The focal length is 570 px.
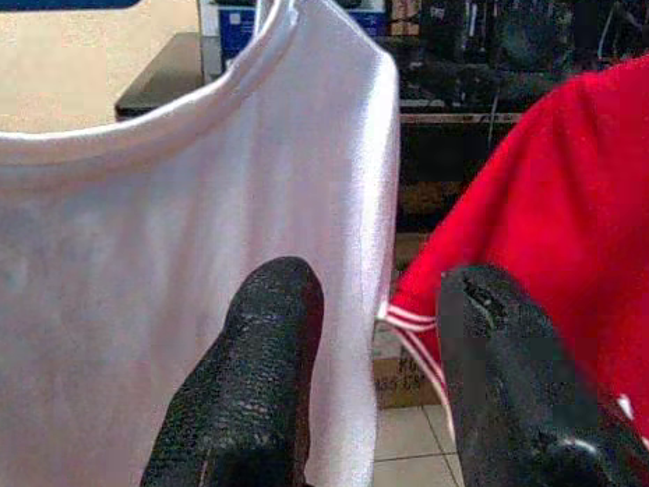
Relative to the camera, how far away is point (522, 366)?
6.8 centimetres

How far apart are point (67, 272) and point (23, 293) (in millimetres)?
15

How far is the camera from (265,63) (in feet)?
0.737

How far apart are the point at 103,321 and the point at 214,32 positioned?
1.059 metres

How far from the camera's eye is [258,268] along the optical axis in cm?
9.4

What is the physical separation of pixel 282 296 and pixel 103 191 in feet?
0.392

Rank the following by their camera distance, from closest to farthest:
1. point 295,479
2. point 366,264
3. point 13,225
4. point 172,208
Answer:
point 295,479 → point 13,225 → point 172,208 → point 366,264

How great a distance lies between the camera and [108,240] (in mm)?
188

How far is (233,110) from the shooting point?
221 mm

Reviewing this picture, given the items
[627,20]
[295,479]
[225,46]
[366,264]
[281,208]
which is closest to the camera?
[295,479]

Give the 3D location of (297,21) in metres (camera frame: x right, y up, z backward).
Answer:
(-0.011, 0.093, -0.239)

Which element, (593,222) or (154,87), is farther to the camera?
(154,87)

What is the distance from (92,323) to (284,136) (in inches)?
4.50

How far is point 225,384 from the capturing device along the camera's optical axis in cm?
6.6

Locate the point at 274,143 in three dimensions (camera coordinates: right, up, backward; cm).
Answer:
(-2.2, 4.4, -24.9)

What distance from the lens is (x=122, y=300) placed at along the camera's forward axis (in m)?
0.200

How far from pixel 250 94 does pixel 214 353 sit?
171 millimetres

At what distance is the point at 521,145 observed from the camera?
318 mm

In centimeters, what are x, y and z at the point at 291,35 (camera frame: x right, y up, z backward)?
(-1.4, 8.6, -23.5)

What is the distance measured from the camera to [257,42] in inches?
8.58

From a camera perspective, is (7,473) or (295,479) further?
(7,473)

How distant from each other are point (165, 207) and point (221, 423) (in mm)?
156

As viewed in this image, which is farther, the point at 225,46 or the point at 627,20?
the point at 225,46
